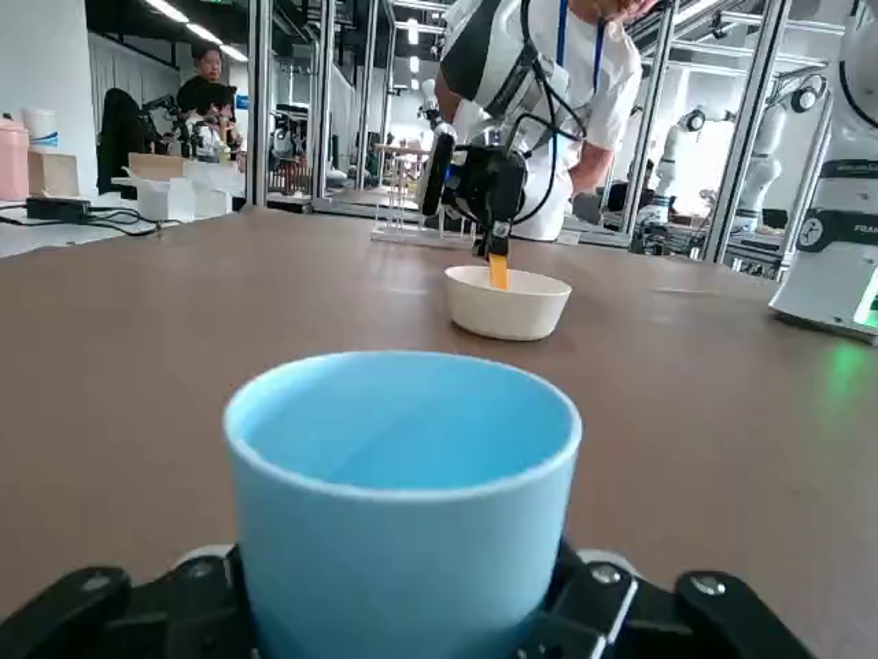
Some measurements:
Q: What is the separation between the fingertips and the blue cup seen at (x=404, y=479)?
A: around 2.2 centimetres
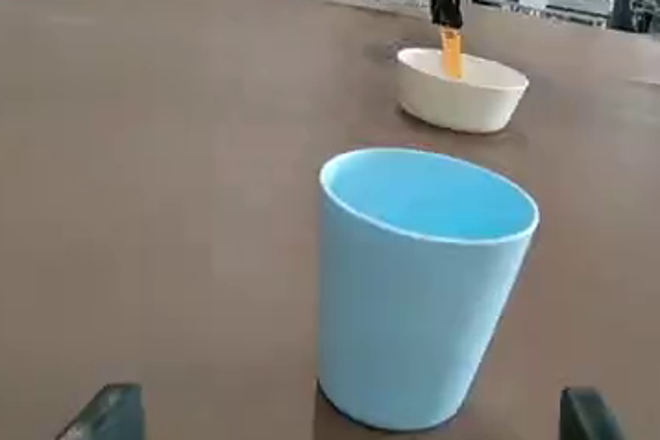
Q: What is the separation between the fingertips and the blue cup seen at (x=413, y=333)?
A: around 8.1 centimetres
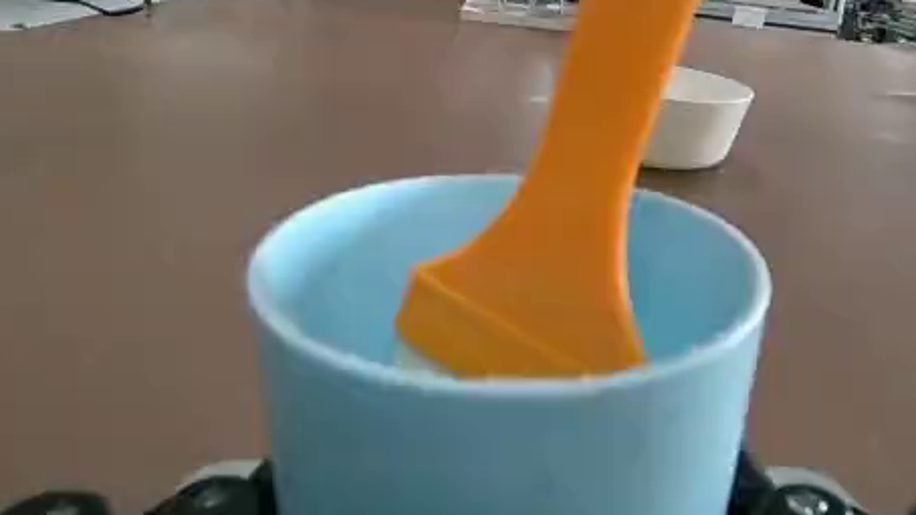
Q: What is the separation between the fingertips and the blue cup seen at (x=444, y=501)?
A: around 8.0 centimetres
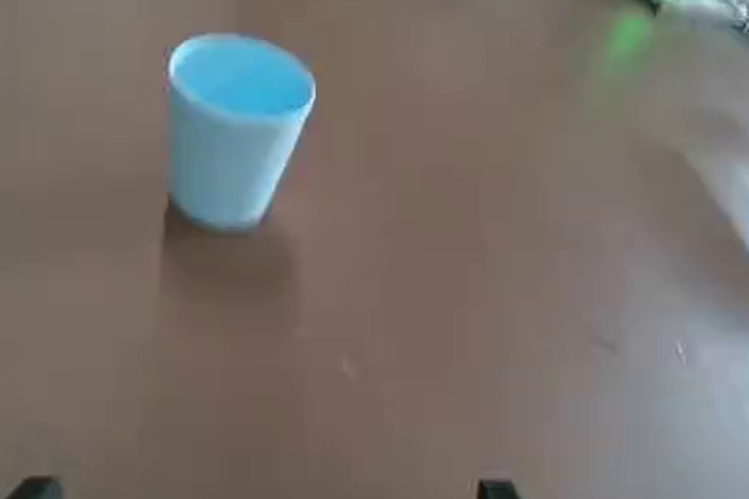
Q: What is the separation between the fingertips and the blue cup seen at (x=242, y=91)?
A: around 28.6 centimetres
